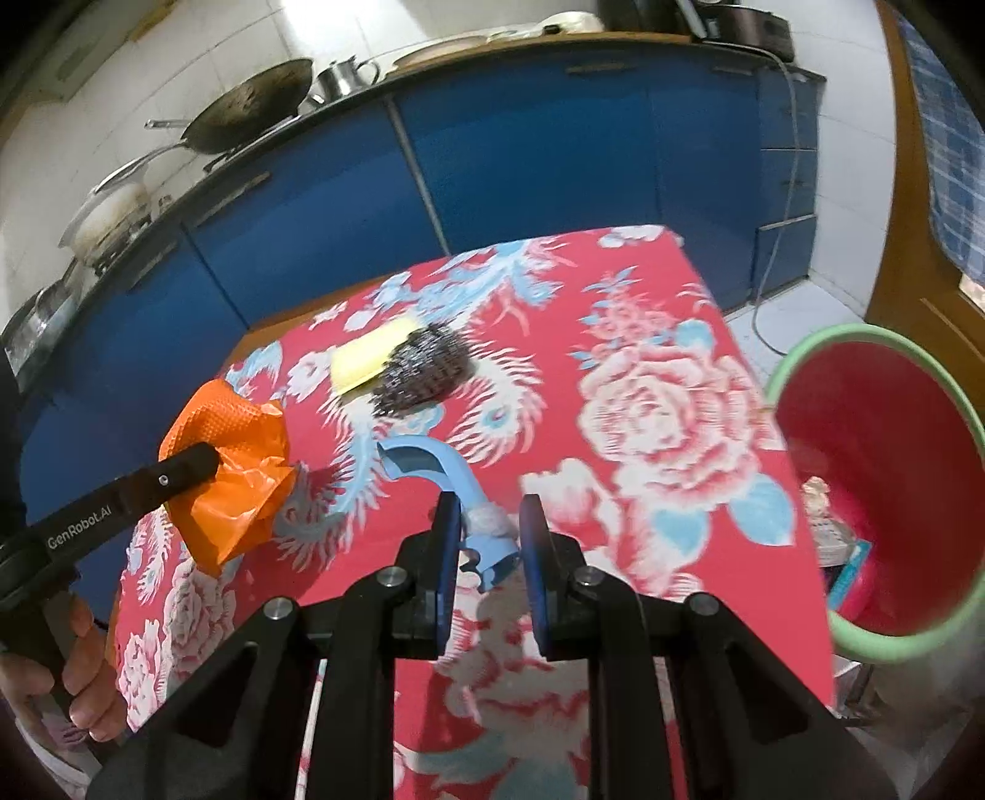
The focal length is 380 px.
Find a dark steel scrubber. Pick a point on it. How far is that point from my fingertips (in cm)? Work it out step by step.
Where the fingertips would meet: at (493, 512), depth ≈ 12.9 cm
Dark steel scrubber: at (425, 368), depth ≈ 22.9 cm
Forward = object depth − fingertip depth = 22.9 − 12.9 = 10.0 cm
Right of the fingertips ≈ -4.1 cm
Down from the fingertips ≈ -6.1 cm
Straight-line distance = √(forward² + right² + down²) = √(10.0² + (-4.1)² + (-6.1)²) = 12.4 cm
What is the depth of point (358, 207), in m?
0.514
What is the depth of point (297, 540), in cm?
20.5
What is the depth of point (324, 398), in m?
0.293
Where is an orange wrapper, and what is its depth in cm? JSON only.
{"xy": [223, 517], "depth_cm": 14.3}
